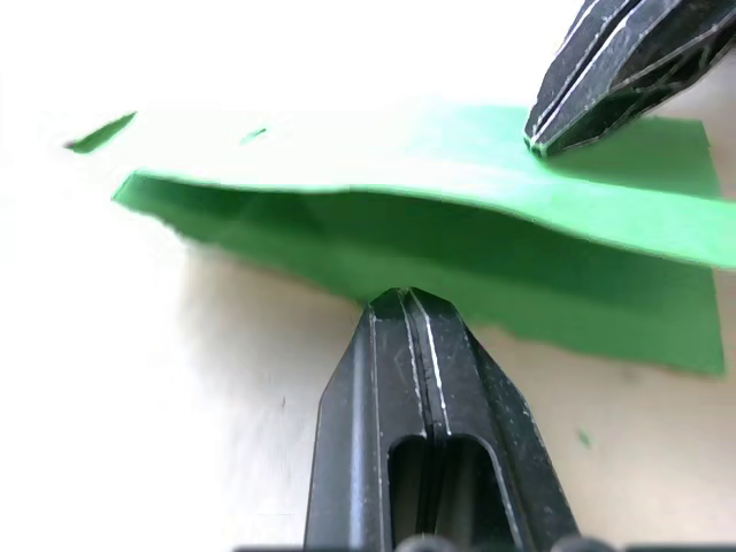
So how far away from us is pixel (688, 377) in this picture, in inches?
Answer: Somewhere near 3.5 in.
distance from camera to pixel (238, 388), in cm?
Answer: About 9.5 cm.
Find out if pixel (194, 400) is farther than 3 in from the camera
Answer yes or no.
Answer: yes
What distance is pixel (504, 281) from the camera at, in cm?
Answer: Depth: 10.1 cm.
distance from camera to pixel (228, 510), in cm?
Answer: Around 8.3 cm.
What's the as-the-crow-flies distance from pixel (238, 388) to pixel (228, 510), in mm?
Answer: Best guess: 23 mm.
